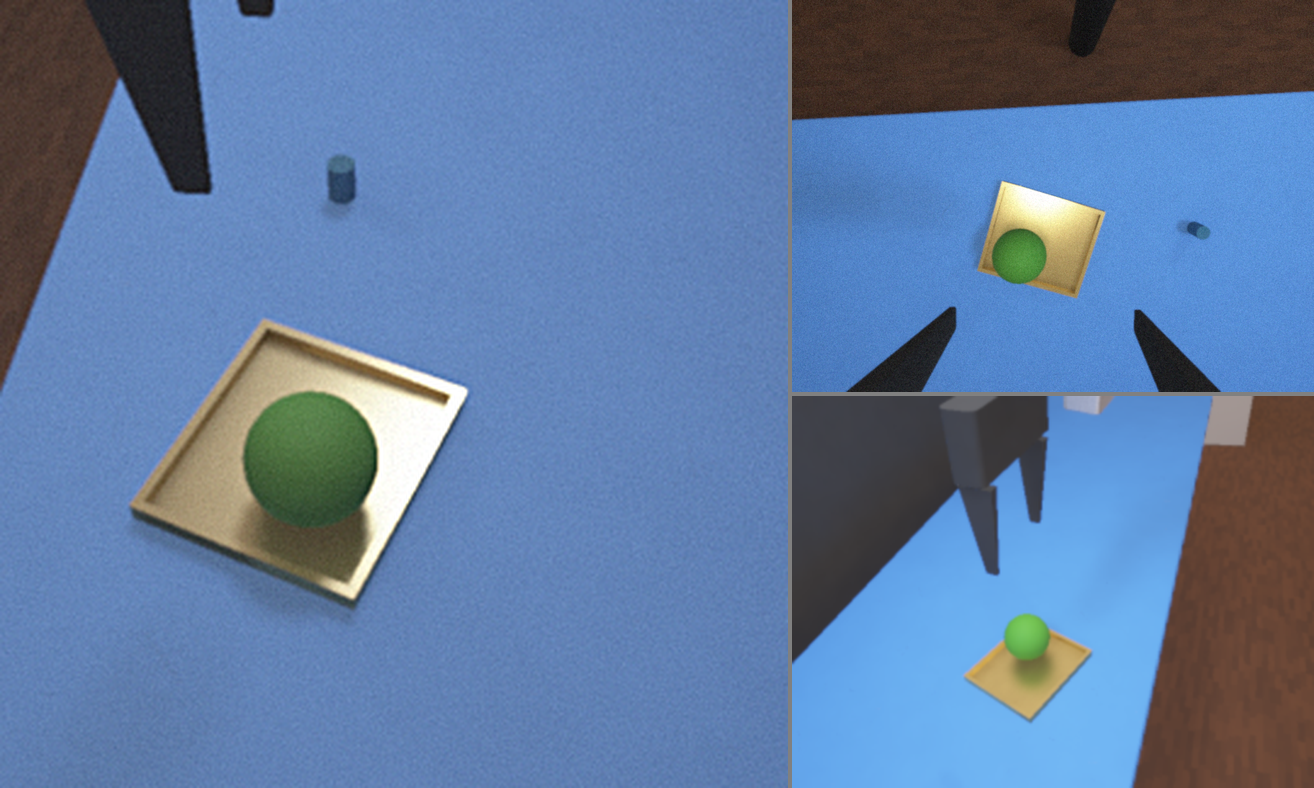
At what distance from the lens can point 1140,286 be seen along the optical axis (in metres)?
0.401

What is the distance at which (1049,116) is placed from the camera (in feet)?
1.200

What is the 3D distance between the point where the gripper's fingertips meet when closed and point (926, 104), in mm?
959

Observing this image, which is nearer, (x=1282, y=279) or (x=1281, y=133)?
(x=1281, y=133)

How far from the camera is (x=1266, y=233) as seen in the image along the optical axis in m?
0.393

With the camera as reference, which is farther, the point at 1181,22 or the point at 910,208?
the point at 1181,22

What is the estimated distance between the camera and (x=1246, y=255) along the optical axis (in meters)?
0.397

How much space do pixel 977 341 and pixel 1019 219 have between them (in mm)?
187

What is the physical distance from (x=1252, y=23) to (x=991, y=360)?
119.7cm

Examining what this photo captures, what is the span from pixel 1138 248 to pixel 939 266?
27.3cm

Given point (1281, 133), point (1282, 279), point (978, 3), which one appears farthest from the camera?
point (978, 3)

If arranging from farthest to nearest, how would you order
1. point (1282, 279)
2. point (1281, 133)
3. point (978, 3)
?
point (978, 3), point (1282, 279), point (1281, 133)

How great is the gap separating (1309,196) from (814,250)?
0.667m

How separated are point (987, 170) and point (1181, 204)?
0.857 feet

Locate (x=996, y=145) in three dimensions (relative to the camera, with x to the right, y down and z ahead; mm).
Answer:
(-72, -64, 370)

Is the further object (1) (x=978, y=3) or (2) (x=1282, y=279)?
(1) (x=978, y=3)

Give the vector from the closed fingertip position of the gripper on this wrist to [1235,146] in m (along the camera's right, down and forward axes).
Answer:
(0.243, -0.135, 0.209)

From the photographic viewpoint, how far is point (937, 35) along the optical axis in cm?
92.0

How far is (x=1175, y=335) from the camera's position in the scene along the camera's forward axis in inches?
16.24

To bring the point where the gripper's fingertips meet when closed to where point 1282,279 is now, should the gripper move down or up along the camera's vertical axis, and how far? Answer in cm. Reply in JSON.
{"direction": "down", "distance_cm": 4.5}

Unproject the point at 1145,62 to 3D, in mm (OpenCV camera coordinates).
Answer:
(303, -437, 943)

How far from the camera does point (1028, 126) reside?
14.46 inches

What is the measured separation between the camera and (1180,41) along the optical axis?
936 millimetres

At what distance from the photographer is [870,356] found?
0.409 m

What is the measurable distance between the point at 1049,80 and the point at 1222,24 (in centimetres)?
58.7

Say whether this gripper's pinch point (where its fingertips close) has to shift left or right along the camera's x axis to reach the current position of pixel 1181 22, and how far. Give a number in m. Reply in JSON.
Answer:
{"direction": "right", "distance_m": 0.421}

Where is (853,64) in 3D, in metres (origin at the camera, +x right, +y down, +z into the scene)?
(-0.642, -0.424, 0.927)
